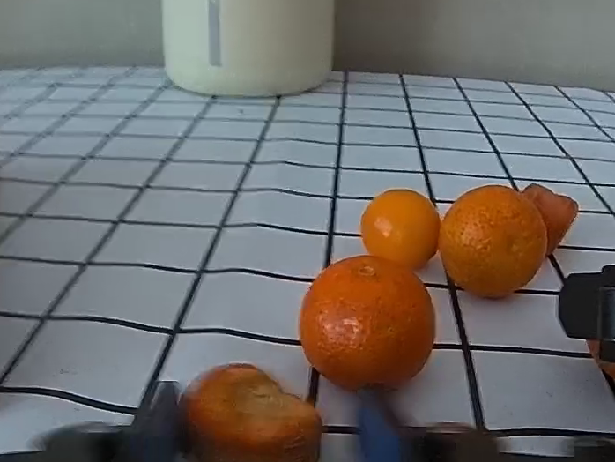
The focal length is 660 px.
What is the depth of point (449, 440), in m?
0.10
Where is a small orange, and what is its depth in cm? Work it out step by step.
Pixel: (366, 315)
Endpoints: (299, 331), (433, 313)
Apparent size = sqrt((433 - 299)^2 + (331 - 313)^2) = 135 px
True size: about 3.8 cm
Distance = focal length * true size / apparent size = 660 * 3.8 / 135 = 18.6 cm
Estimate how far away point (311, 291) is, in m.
0.19
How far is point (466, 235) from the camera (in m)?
0.22
